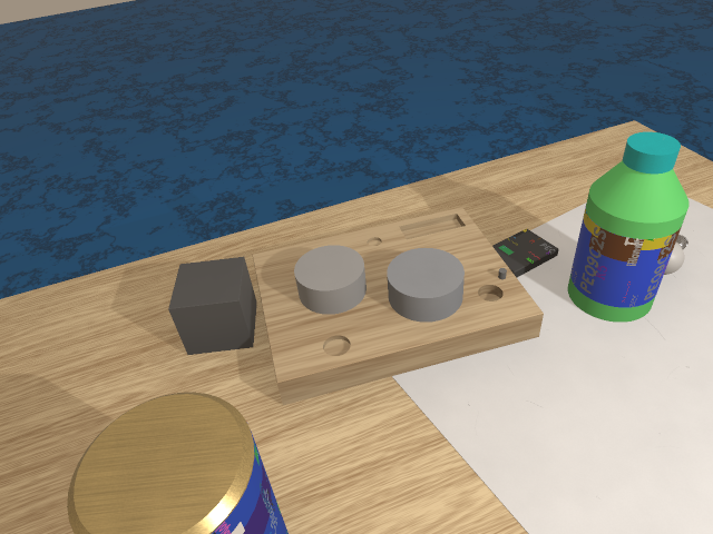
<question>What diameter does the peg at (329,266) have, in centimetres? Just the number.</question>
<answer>5.1</answer>
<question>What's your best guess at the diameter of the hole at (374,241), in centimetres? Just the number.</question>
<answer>1.2</answer>
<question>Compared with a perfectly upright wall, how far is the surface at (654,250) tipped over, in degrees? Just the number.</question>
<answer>0</answer>
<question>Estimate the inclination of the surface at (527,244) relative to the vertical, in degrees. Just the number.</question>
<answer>90</answer>
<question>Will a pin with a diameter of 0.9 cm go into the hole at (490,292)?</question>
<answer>yes</answer>
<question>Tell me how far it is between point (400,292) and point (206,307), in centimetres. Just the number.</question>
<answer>13.5</answer>
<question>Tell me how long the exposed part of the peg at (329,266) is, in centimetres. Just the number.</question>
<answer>2.3</answer>
